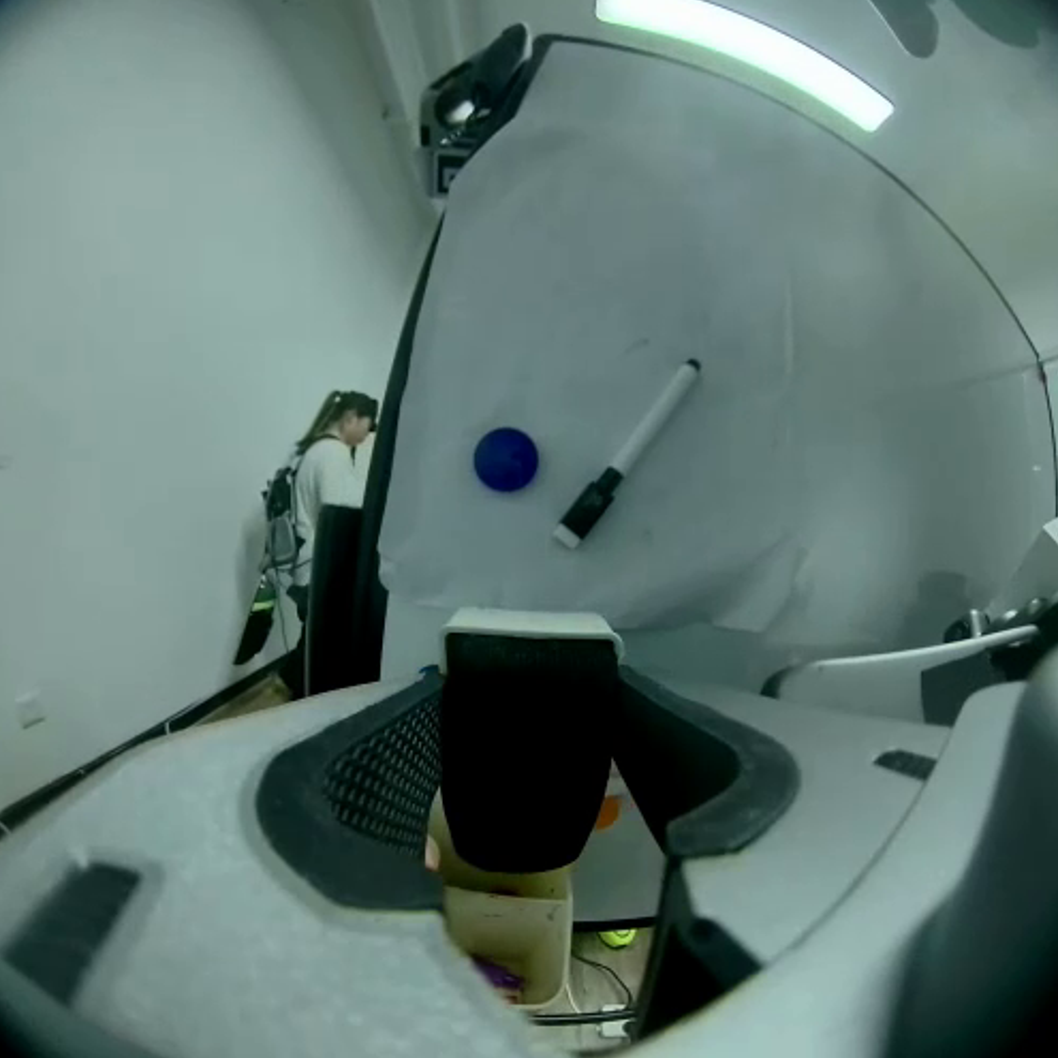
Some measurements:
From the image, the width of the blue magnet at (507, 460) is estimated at 0.029 m.
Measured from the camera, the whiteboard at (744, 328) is 0.144 m away.
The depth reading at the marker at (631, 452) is 0.144 m.
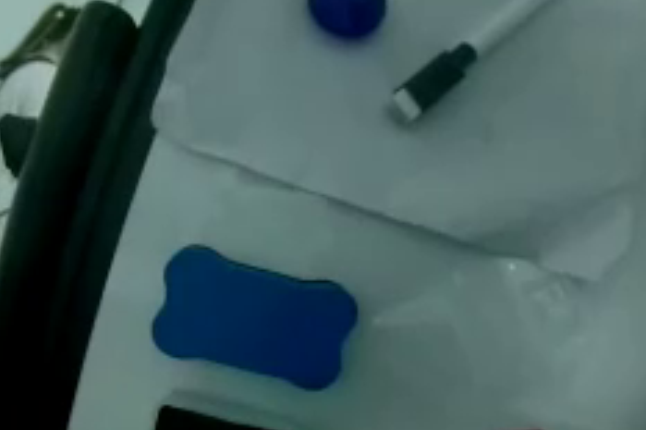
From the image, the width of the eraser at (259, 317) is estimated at 0.037 m.
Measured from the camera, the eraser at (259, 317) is 0.146 m away.
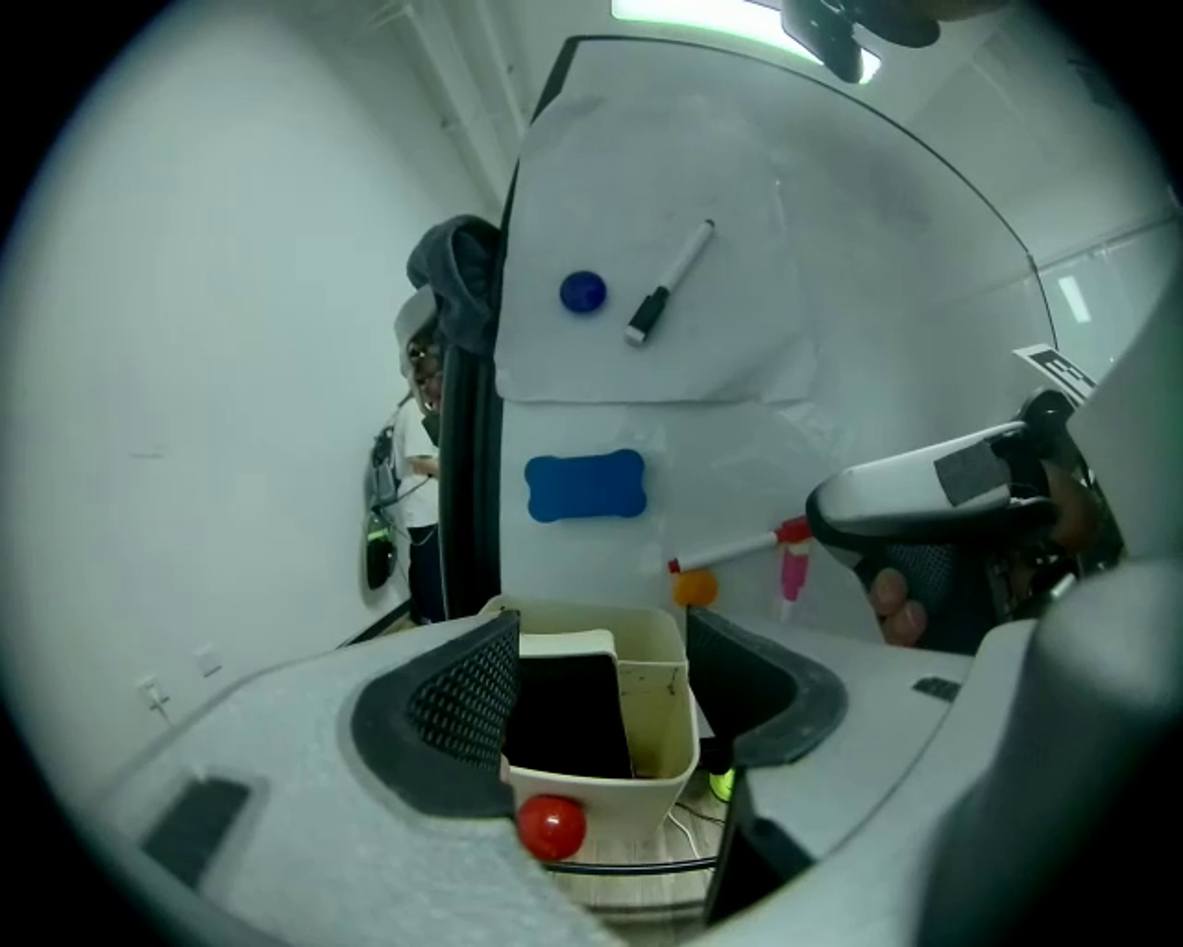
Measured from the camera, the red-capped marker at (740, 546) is 0.165 m away.
